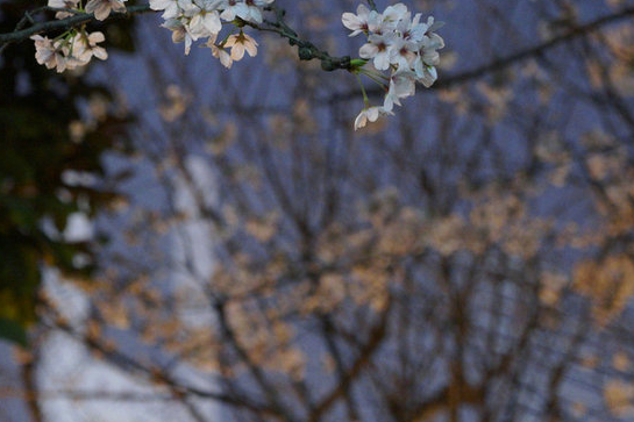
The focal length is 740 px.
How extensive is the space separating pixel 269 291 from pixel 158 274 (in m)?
0.89

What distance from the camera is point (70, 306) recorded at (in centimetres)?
287

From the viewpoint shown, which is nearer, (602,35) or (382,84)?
(382,84)

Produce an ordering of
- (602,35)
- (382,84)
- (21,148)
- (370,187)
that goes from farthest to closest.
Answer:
(370,187) → (602,35) → (21,148) → (382,84)

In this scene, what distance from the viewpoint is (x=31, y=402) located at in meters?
2.86

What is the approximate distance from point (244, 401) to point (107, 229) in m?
1.31

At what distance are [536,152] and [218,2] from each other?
226 cm

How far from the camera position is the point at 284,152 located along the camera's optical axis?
9.65ft

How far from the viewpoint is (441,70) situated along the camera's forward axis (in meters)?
2.95

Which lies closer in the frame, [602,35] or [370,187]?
[602,35]

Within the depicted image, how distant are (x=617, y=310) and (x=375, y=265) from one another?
945 mm

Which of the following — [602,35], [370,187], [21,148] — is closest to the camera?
[21,148]

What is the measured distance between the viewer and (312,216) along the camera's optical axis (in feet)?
9.30

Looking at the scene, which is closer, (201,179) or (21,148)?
(21,148)

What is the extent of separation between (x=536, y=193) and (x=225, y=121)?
1.32 m

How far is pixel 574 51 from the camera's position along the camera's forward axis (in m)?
2.61

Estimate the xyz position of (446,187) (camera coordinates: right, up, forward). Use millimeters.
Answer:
(495, 91, 2846)

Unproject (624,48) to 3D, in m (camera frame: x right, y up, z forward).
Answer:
(1.36, 0.72, 3.28)

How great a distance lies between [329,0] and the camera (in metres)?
3.38

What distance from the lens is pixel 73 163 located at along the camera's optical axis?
167 centimetres

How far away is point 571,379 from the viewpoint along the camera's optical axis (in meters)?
2.90

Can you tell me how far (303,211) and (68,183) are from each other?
121 cm

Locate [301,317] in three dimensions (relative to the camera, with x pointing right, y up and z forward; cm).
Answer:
(-6, -39, 269)
